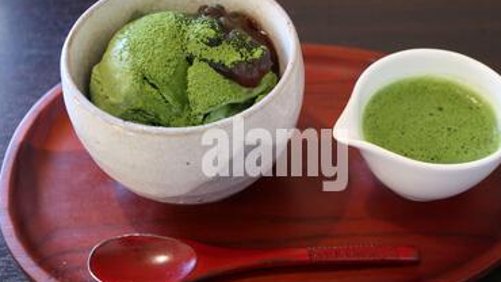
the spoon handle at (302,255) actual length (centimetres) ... 10.4
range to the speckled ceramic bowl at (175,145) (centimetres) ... 44.7
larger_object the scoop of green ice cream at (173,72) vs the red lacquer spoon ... red lacquer spoon
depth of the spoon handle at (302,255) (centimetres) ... 47.5
